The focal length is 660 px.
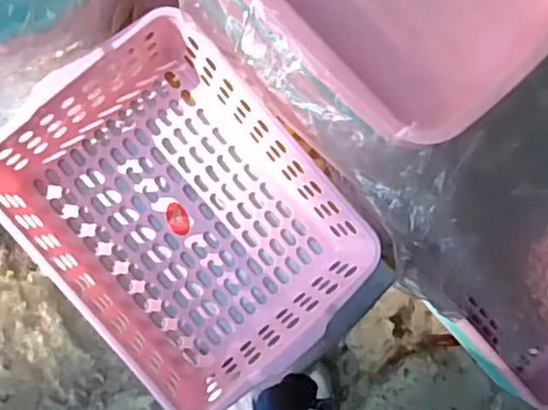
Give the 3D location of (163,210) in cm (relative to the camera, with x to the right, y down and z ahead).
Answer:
(-10.8, 0.6, 64.4)

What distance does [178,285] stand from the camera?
0.64 m

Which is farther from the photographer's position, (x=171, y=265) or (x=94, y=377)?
(x=94, y=377)

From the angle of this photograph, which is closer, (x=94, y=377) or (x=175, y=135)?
(x=175, y=135)

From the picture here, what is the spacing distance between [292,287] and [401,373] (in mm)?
542

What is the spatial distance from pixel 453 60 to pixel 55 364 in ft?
2.70

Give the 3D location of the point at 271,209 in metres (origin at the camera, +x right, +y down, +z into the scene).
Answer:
(-0.003, 0.004, 0.660)

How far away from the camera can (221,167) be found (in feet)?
2.15

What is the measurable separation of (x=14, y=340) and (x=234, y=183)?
0.59 metres

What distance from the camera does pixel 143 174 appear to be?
2.110 ft

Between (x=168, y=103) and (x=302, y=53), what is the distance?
0.737 ft

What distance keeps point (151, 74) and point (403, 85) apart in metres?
0.26

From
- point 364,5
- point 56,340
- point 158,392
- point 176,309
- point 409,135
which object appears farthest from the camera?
point 56,340

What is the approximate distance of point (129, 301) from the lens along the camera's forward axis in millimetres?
632

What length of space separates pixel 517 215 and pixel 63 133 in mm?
437

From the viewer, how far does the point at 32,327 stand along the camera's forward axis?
41.36 inches

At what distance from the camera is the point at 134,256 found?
63.8 cm

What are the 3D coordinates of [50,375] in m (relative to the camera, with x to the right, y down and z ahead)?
(-0.360, 0.274, 1.050)

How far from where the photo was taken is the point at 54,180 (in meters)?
0.63

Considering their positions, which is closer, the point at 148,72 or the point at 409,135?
the point at 409,135

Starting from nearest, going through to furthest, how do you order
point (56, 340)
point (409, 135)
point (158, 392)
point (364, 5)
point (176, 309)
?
point (409, 135)
point (364, 5)
point (158, 392)
point (176, 309)
point (56, 340)

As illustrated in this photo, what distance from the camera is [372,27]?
0.51 metres

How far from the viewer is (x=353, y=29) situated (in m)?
0.51
